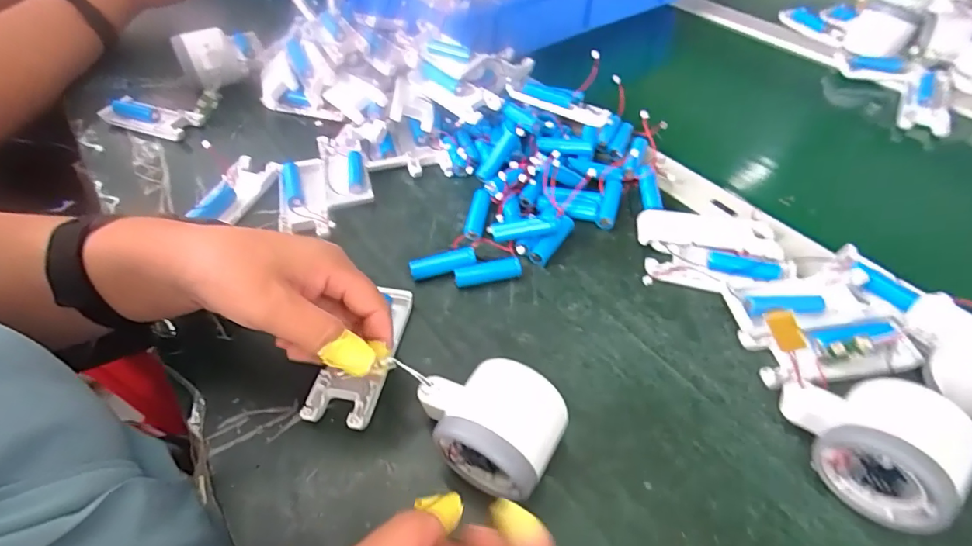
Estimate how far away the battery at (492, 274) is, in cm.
38.0
